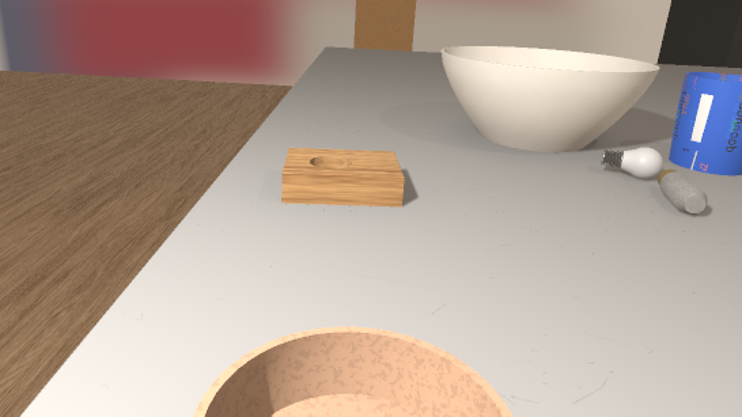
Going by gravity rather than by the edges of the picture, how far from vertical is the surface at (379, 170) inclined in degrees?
89°
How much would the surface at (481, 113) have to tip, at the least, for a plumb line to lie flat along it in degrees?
35°
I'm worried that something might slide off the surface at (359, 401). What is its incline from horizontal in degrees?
2°
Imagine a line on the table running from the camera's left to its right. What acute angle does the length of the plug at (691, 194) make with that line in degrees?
79°
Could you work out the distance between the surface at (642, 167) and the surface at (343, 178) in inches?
9 inches
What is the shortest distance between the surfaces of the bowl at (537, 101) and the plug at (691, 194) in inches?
3 inches
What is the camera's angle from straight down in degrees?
67°
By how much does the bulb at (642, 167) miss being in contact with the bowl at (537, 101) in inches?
1 inch
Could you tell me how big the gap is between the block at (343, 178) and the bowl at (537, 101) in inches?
5 inches
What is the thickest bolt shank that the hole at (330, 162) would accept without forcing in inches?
1 inch
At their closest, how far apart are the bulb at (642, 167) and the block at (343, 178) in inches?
7 inches
